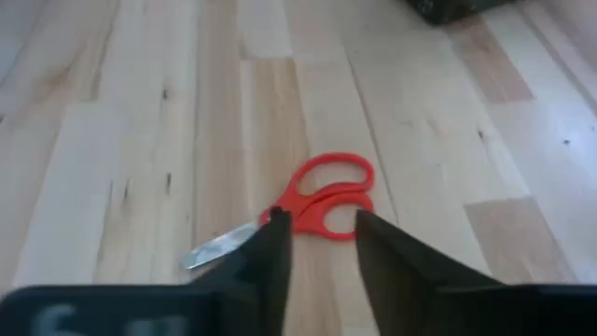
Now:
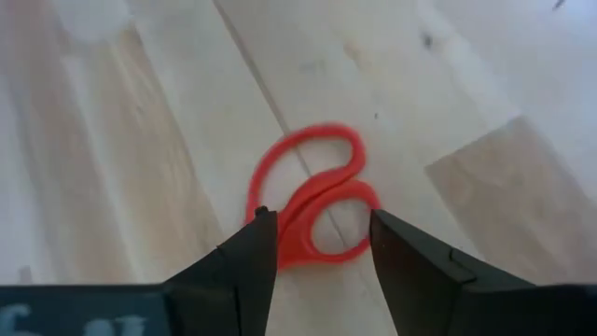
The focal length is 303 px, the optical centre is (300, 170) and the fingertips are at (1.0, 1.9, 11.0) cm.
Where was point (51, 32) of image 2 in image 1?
[236, 43]
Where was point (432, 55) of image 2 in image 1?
[482, 143]
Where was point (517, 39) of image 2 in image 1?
[536, 153]
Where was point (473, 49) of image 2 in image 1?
[508, 149]
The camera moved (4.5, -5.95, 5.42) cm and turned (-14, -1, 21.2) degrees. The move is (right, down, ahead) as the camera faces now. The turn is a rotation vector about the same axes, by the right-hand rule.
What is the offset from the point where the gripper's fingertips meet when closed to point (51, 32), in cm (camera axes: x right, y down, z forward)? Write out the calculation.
Same point in image 1: (236, 43)
Lens distortion: small
Corrected for the turn = (236, 43) rotated by (14, 1, -21.2) degrees = (172, -16)
Shift in x = 172 - 51 = 121 px
Pixels from centre = 172 - 300 = -128 px
Depth = (focal length * move right - pixels from centre * move ahead) / shift = (303 * 4.5 - (-128) * 5.42) / 121 = (1363.5 - (-693.76)) / 121 = 2057.26 / 121 = 17.0 cm
Right of the camera ≈ -14.2 cm
Down from the camera ≈ -7.8 cm
From the fingertips = (right, down, depth) - fingertips = (-14.2, -7.8, 17.0) - (1.0, 1.9, 11.0) = (-15.2, -9.7, 6.0) cm
If I closed now, would that point be between the fingertips? no
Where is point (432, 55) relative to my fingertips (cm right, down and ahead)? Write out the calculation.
Same point in image 1: (482, 143)
Lens distortion: small
Corrected for the turn = (482, 143) rotated by (14, 1, -21.2) degrees = (466, -7)
Shift in y = -7 - 55 = -62 px
Pixels from centre = -7 - 170 = -177 px
Depth = (focal length * move down - pixels from centre * move ahead) / shift = (303 * (-5.95) - (-177) * 5.42) / (-62) = (-1802.85 - (-959.34)) / (-62) = -843.51 / (-62) = 13.6 cm
Right of the camera = (x - centre x) * depth / focal length = (432 - 300) * 13.6 / 303 = 5.9 cm
Down from the camera = (y - centre y) * depth / focal length = (55 - 170) * 13.6 / 303 = -5.2 cm
From the fingertips = (right, down, depth) - fingertips = (5.9, -5.2, 13.6) - (1.0, 1.9, 11.0) = (4.9, -7.1, 2.6) cm
If I closed now, would that point be between the fingertips? no
